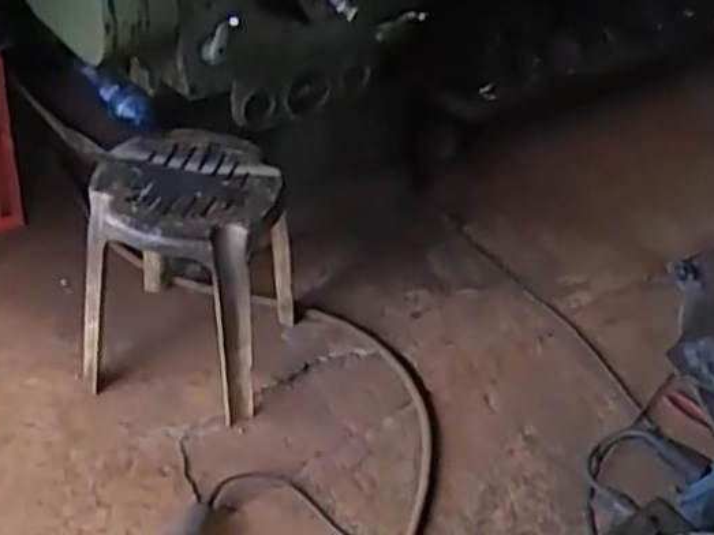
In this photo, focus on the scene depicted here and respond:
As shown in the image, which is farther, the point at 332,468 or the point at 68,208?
the point at 68,208

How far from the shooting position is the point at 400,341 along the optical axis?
6.280 feet

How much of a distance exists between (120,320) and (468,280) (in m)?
0.79

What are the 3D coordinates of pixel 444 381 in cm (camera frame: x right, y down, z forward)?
(18.4, 24.0, 184.7)

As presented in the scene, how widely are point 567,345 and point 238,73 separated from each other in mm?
917

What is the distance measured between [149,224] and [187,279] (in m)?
0.54

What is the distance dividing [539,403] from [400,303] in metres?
0.39

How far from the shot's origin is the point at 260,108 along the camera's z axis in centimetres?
177.2

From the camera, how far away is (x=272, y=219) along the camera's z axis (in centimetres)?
156.4

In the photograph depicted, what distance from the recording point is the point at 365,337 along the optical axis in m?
1.92

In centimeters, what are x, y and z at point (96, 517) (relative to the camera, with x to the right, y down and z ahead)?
(-44.7, 43.0, 153.1)

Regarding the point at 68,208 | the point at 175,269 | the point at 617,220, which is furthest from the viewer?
the point at 617,220

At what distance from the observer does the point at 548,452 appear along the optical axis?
172.5 centimetres

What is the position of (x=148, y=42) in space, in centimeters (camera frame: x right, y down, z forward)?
(-35.2, -37.9, 150.1)

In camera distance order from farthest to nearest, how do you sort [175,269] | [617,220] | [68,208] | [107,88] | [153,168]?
[617,220] > [68,208] > [175,269] > [107,88] > [153,168]

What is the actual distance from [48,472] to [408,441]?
0.67 metres

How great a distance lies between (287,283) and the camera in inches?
70.42

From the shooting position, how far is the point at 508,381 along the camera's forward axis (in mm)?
1855

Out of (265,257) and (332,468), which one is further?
(265,257)

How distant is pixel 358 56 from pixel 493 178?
2.178 feet

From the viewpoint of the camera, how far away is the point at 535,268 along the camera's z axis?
2.31 meters

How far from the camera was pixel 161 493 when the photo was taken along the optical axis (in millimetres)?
1577

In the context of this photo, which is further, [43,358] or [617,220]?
[617,220]
